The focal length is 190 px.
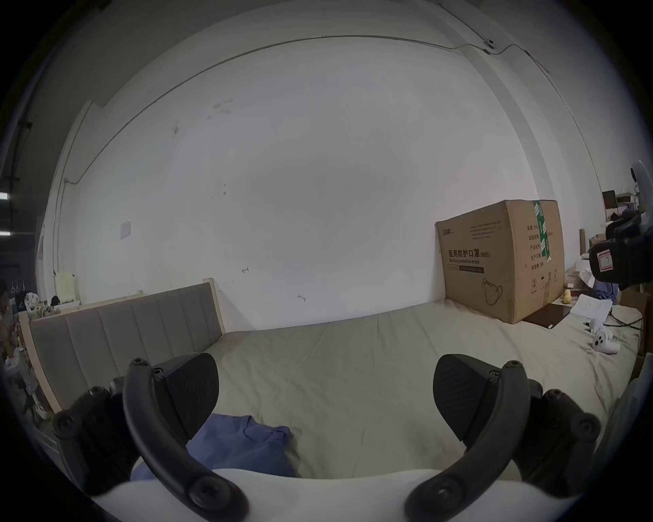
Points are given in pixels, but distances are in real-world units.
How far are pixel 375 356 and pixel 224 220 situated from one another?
46.36 inches

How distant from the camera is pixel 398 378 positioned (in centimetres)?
46.6

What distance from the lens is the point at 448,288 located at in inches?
42.30

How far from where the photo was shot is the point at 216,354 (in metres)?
0.778

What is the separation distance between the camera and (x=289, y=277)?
1151mm

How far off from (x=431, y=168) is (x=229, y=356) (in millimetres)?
1624

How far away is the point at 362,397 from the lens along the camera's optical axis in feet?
1.374

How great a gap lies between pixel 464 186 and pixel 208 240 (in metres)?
1.836

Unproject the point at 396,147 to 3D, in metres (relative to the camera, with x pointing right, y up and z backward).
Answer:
(0.469, 0.768, -1.102)

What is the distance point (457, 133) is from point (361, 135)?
81.3cm

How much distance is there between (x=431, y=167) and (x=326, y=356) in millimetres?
1302

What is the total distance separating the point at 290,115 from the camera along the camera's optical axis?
1.121m

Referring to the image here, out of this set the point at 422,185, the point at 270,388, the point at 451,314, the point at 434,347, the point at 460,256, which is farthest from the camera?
the point at 422,185

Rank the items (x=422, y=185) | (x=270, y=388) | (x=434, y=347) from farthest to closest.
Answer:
(x=422, y=185), (x=434, y=347), (x=270, y=388)

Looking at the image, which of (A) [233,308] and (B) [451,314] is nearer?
(B) [451,314]

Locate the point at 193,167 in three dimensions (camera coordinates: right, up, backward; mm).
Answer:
(-1033, 734, -1153)

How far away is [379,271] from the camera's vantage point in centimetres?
113.3

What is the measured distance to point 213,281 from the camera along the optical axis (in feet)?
3.812

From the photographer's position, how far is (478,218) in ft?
2.279

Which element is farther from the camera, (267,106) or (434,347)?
(267,106)

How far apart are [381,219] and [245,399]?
1111 mm

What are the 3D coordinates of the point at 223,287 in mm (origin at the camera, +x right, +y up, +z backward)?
(-684, -172, -1165)
